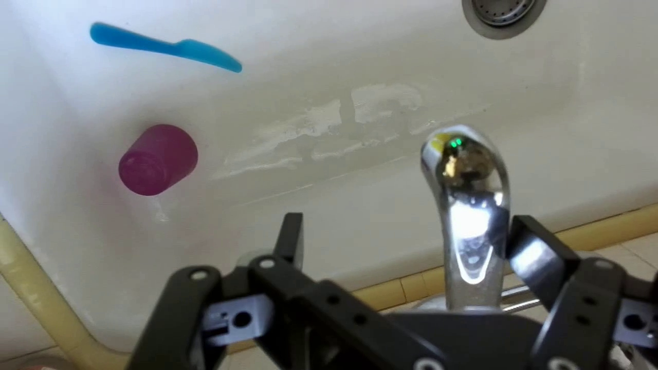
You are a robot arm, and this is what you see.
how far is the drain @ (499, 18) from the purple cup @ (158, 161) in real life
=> Close to 0.453 metres.
